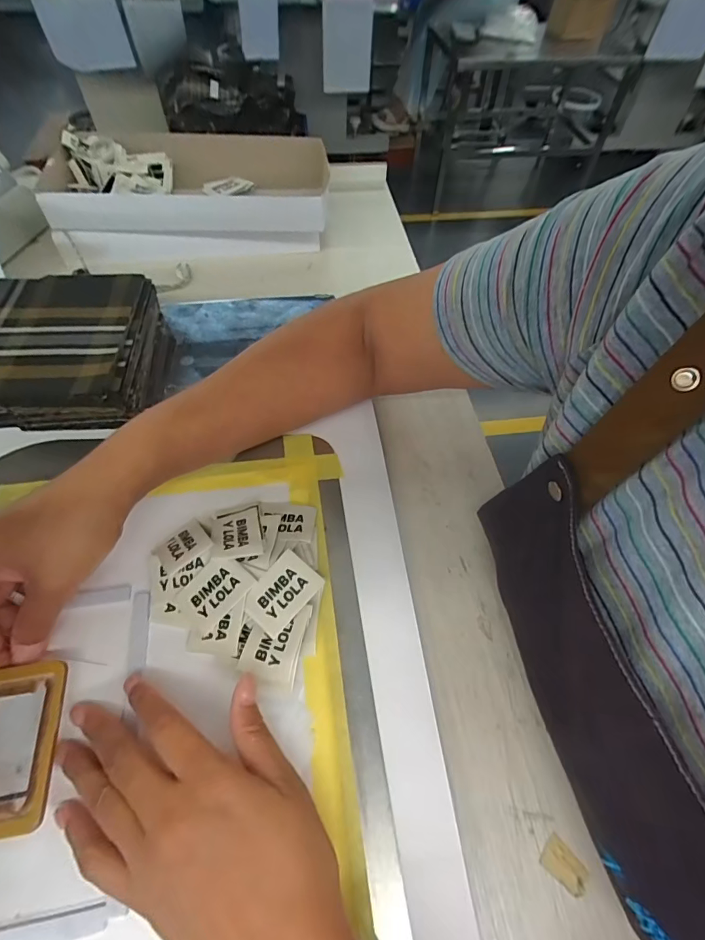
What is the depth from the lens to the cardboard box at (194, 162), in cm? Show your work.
Opposite edges: (39, 182), (329, 182)
Actual size across the view ≈ 35.0 cm
Size in pixels = 329 − 39 = 290 px
Focal length ≈ 430 px
Distance = focal length × actual size / size in pixels = 430 × 35.0 / 290 = 51.9 cm
